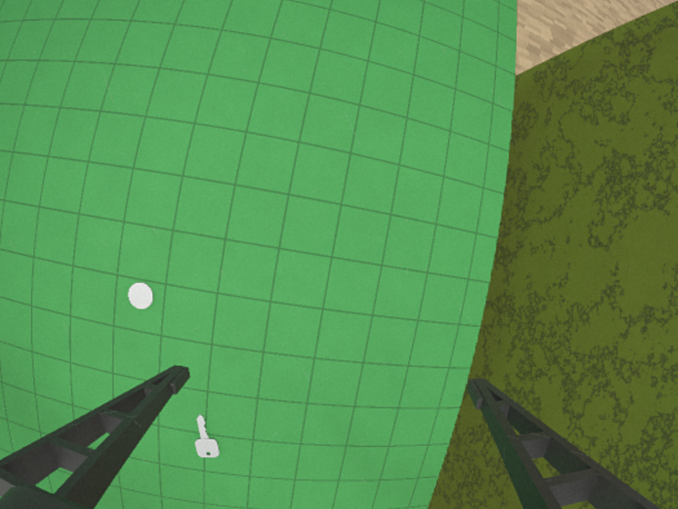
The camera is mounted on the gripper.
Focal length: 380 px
Which sits further from the lens, the key at (205, 441) or the spot at pixel (532, 116)? Answer in JSON.

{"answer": "spot at pixel (532, 116)"}

How far away does the coin at (141, 295) sit from the point where this was shot? [centimetres] Answer in JSON.

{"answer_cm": 25.0}

For the spot at pixel (100, 140) and the spot at pixel (484, 437), whose distance to the camera is larger? Answer in JSON.

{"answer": "spot at pixel (484, 437)"}

what depth is the spot at pixel (377, 394) at
[centimetres] Answer in JSON.

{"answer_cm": 29.7}

distance from camera to the spot at pixel (189, 476)? [centimetres] Answer in JSON.

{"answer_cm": 26.8}

Estimate depth: the spot at pixel (607, 224). [centimetres] Answer in JSON.

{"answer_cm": 47.0}

Could you estimate how far the spot at pixel (617, 376) is from the camera? [centimetres] Answer in JSON.

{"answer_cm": 40.4}

